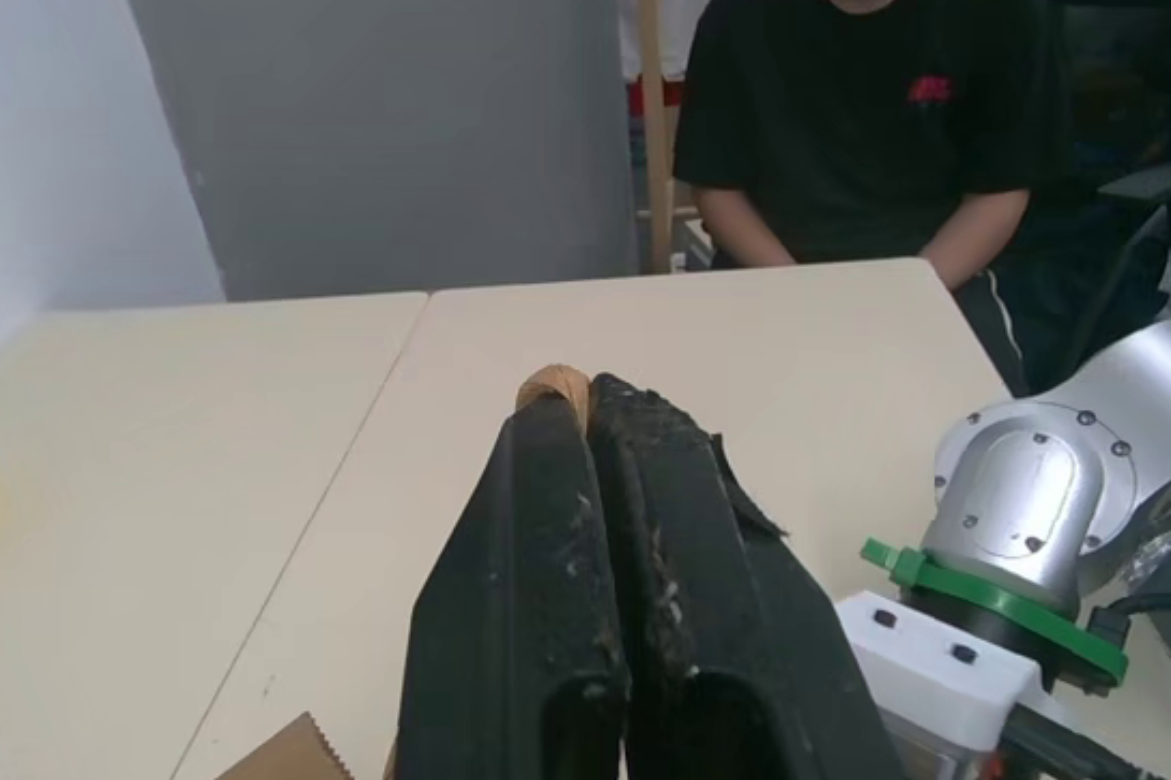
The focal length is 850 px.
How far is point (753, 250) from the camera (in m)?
1.002
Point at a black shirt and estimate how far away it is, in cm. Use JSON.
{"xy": [854, 123], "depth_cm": 93.3}
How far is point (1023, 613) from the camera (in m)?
0.236
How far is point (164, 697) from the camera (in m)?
0.379
